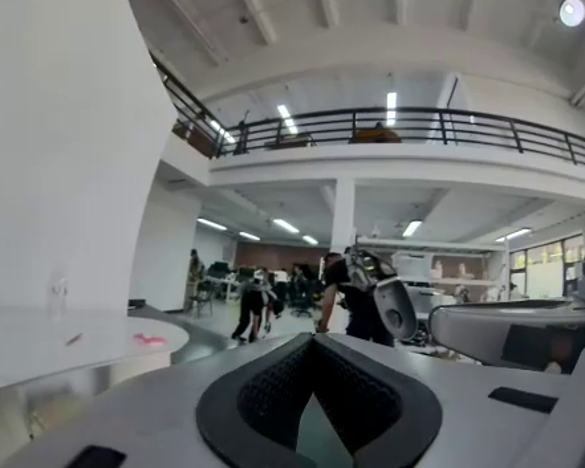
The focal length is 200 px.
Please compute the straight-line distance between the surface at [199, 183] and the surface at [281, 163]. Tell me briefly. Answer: Roughly 1.48 metres.
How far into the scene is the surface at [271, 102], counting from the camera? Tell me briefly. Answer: Approximately 5.00 metres.
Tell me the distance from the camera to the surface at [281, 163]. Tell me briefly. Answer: Roughly 2.78 metres from the viewpoint.
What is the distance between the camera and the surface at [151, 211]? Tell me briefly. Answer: Somewhere near 3.48 metres.
